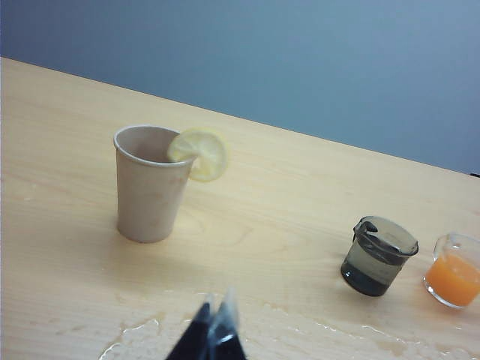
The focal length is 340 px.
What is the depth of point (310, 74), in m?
0.68
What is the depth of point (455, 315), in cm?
35.4
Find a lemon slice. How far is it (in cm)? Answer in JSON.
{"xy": [200, 142], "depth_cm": 29.5}
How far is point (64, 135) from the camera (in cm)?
45.7
